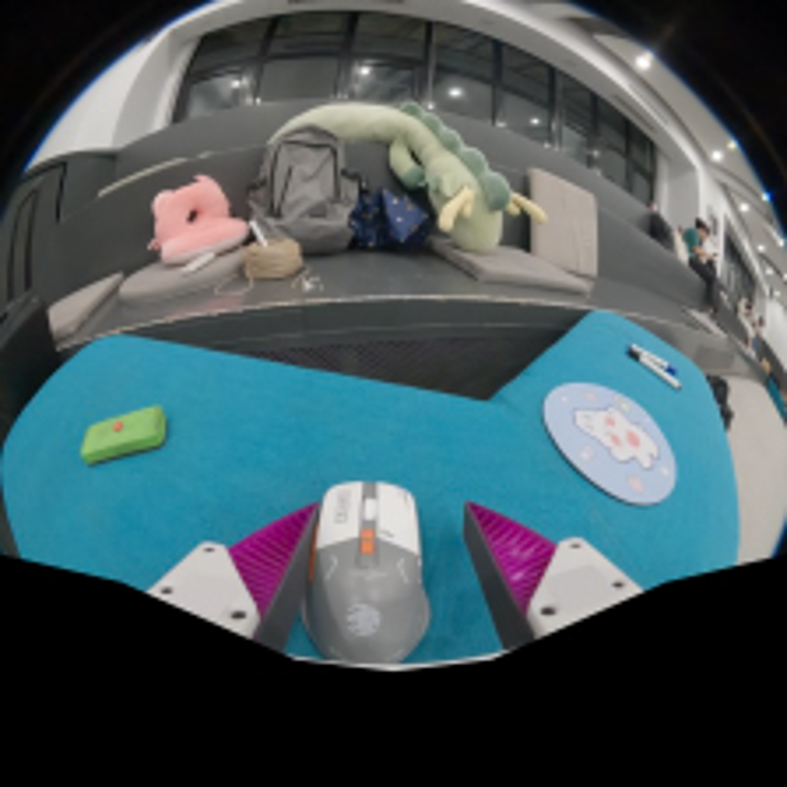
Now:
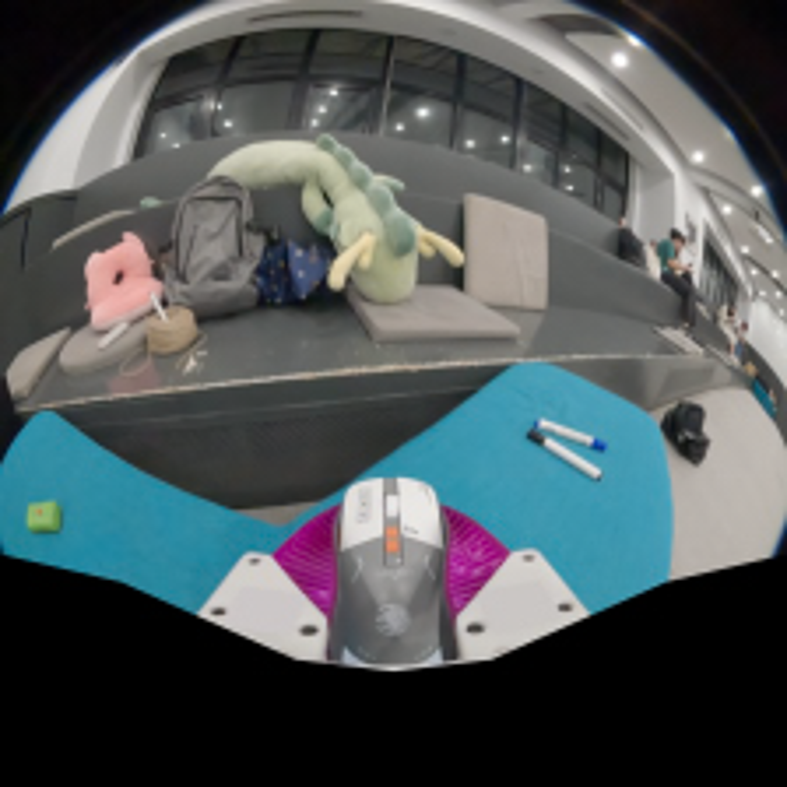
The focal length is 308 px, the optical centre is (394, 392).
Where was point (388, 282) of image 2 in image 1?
[481, 234]
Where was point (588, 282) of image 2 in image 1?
[628, 258]
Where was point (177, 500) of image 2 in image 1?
[366, 381]
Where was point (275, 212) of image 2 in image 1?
[361, 166]
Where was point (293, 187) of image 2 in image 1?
[381, 145]
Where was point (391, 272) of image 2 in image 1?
[485, 224]
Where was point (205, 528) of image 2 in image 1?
[419, 400]
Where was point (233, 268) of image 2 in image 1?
[331, 209]
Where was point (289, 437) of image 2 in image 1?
[412, 358]
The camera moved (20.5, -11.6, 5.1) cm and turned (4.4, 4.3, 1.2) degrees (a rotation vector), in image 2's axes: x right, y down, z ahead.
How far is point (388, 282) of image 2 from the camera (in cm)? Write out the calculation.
Same point in image 1: (481, 234)
Lens distortion: too large to triangulate
Depth by eye: about 81.5 cm
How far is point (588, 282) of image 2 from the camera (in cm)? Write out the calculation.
Same point in image 1: (628, 258)
Lens distortion: too large to triangulate
Depth by eye: about 150.8 cm
